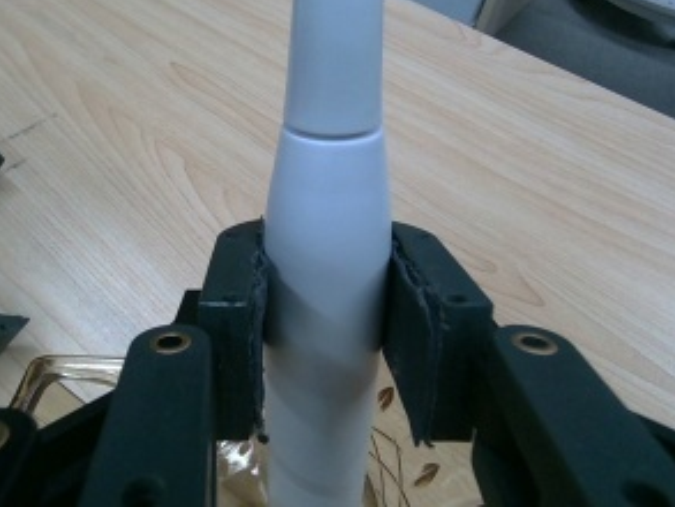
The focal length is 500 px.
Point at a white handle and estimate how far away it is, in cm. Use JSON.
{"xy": [328, 220], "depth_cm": 8.6}
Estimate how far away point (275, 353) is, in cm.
9.9
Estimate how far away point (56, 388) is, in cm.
19.1
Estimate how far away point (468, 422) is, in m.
0.078
